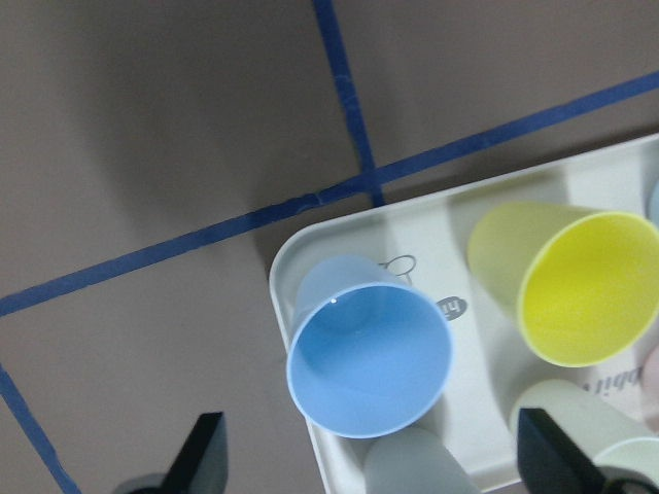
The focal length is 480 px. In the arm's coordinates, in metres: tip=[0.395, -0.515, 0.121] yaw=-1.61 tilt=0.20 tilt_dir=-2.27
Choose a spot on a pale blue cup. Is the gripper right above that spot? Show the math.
Pale blue cup: pixel (372, 350)
Spot straight below the gripper: (320, 296)
Offset right in the image ≈ 0.024 m
Offset up in the image ≈ -0.022 m
Image right, in the arm's axes = (cos(yaw), sin(yaw)) = (cos(-1.61), sin(-1.61)) = (-0.039, -0.999)
Image up, in the arm's axes = (-sin(yaw), cos(yaw)) = (0.999, -0.039)
Move = offset right × image right + offset up × image up = 0.024 × (-0.039, -0.999) + (-0.022) × (0.999, -0.039) = (-0.023, -0.023) m
Target = tip + move = (0.395, -0.515) + (-0.023, -0.023) = (0.372, -0.538) m
Length of the move = √((-0.023)² + (-0.023)²) = 0.033 m
Lined up (within 0.02 m)? 0.033 ≥ 0.02, so no
